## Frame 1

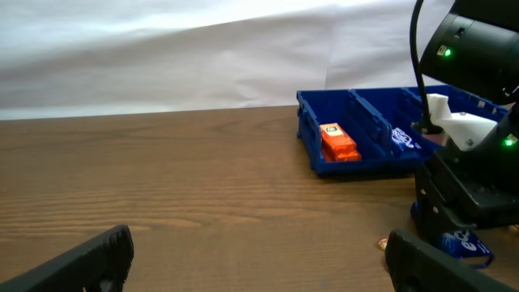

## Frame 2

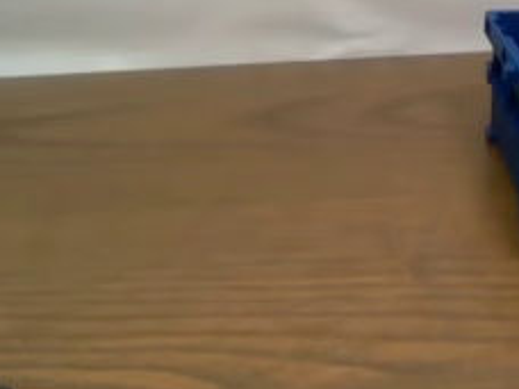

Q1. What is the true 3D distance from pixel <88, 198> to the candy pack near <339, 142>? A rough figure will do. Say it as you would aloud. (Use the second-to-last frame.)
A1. Thirty-seven centimetres.

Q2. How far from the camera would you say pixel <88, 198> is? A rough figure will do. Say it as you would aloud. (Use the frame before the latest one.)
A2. Thirty-seven centimetres.

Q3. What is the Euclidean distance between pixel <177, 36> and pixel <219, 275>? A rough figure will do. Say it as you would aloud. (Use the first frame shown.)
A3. Forty-six centimetres.

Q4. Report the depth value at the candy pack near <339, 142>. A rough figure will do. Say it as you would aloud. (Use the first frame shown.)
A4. Forty centimetres.

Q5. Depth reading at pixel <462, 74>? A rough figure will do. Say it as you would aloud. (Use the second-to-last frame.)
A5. Nineteen centimetres.

